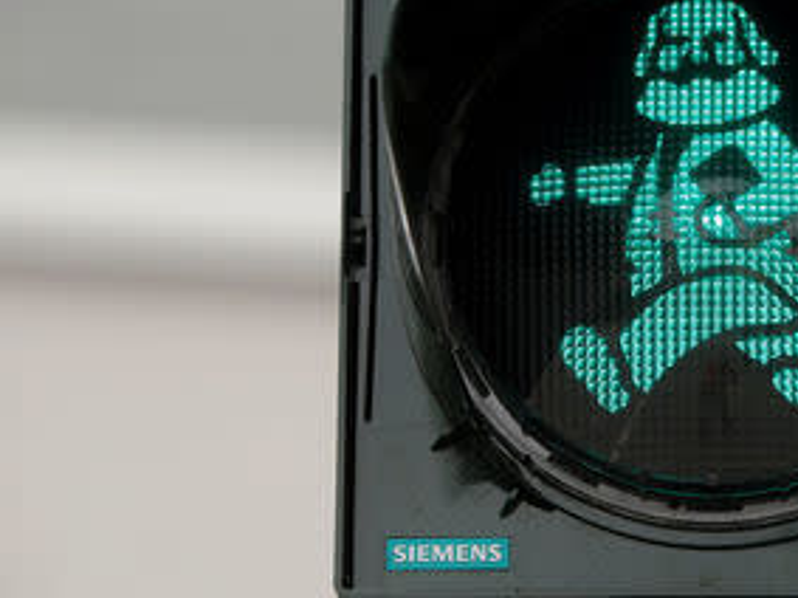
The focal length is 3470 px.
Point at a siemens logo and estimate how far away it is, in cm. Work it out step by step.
Position in the image: (446, 554)
Endpoints: (387, 557), (508, 554)
Apparent span = sqrt((508 - 387)^2 + (557 - 554)^2) = 121 px
Physical span ≈ 4.2 cm
Depth = focal length * physical span / apparent span = 3470 * 4.2 / 121 = 120.4 cm
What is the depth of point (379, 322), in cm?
122.6
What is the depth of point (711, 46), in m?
1.218
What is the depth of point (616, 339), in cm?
119.0
